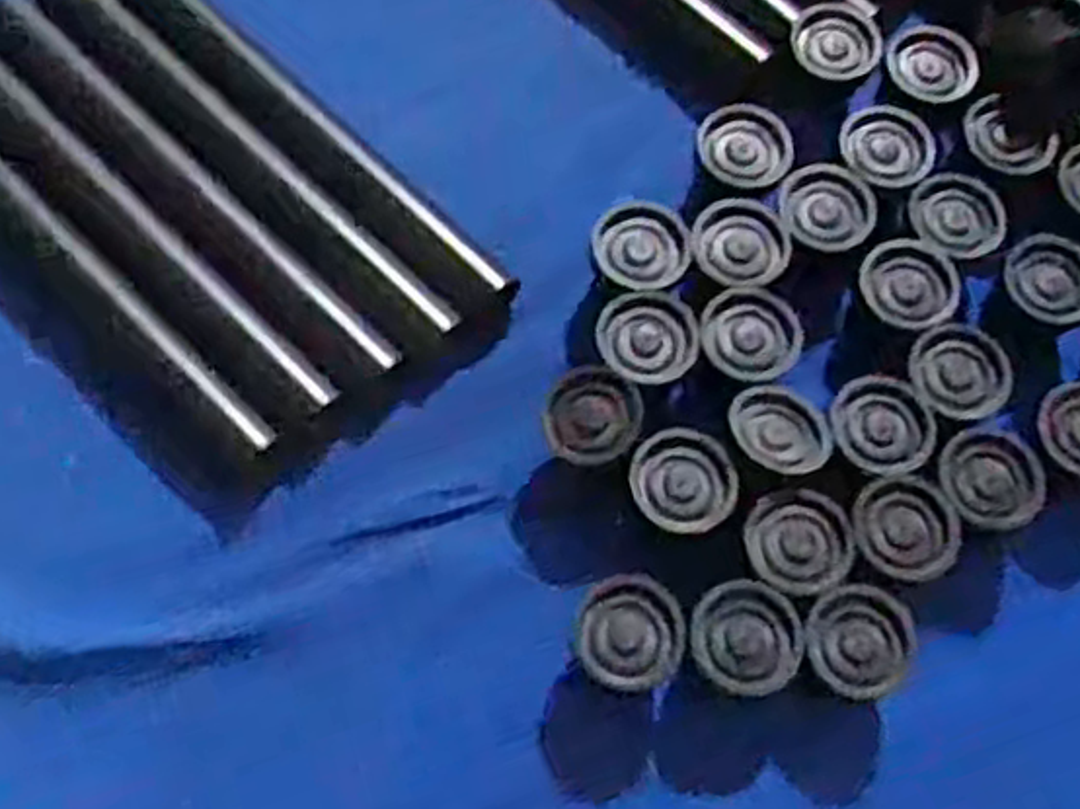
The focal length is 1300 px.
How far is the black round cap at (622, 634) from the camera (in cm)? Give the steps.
Opposite edges: (631, 574), (631, 695)
Real size ≈ 3.9 cm
Size in pixels = 695 - 574 = 121 px
Distance = focal length × real size / size in pixels = 1300 × 3.9 / 121 = 41.9 cm
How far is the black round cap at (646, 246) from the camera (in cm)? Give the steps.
Opposite edges: (589, 246), (689, 246)
Real size ≈ 3.7 cm
Size in pixels = 689 - 589 = 100 px
Distance = focal length × real size / size in pixels = 1300 × 3.7 / 100 = 48.1 cm
